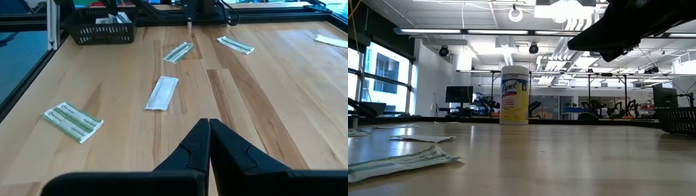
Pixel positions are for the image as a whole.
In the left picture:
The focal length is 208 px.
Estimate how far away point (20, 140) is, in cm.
27.0
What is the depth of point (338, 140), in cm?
27.9
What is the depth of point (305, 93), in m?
0.35
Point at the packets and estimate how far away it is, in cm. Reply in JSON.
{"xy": [73, 122], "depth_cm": 29.5}
